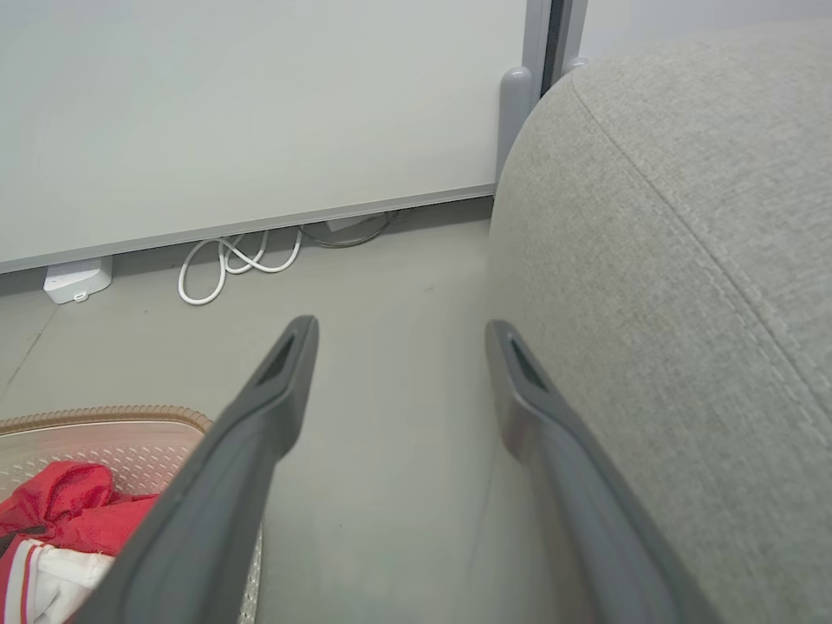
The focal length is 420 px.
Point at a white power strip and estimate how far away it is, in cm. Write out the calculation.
Pixel: (77, 280)
Edge pixels: (44, 286), (111, 275)
Size in the image = √((111 − 44)² + (286 − 275)²) = 68 px
Actual size ≈ 10.2 cm
Depth = focal length × actual size / size in the image = 420 × 10.2 / 68 = 63.0 cm
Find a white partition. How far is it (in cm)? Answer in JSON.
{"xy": [200, 113], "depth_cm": 51.1}
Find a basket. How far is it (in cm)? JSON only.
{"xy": [70, 420], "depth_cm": 33.9}
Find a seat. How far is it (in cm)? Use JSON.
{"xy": [721, 261], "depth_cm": 14.2}
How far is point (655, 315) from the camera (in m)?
0.156
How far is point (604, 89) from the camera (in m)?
0.240
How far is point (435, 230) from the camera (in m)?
0.708
